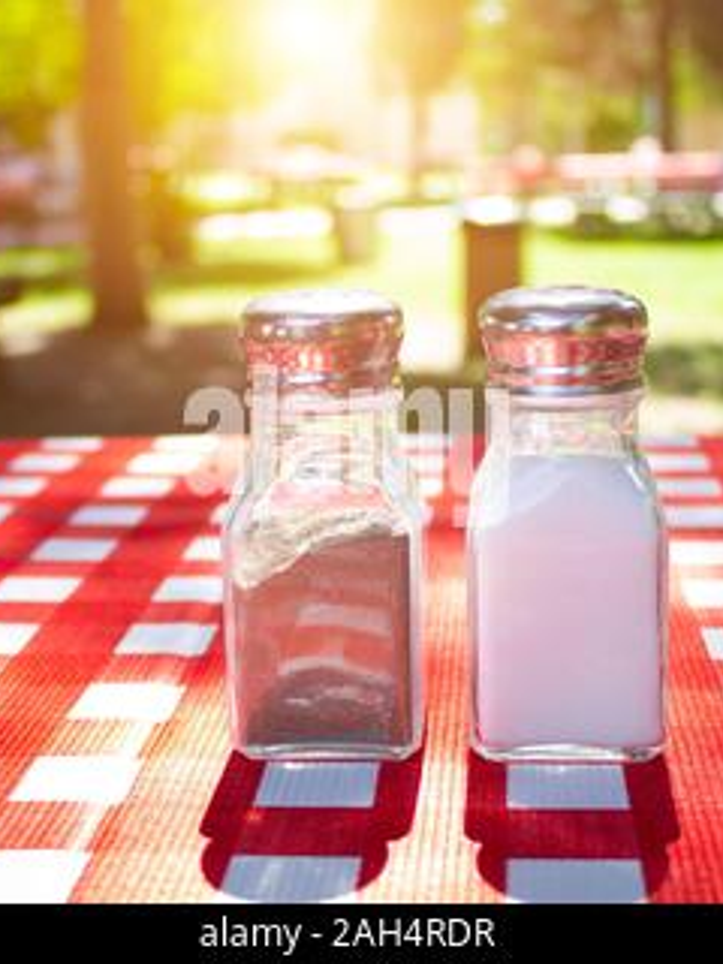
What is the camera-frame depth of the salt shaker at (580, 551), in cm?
35.3
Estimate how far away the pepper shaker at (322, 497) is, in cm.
35.6
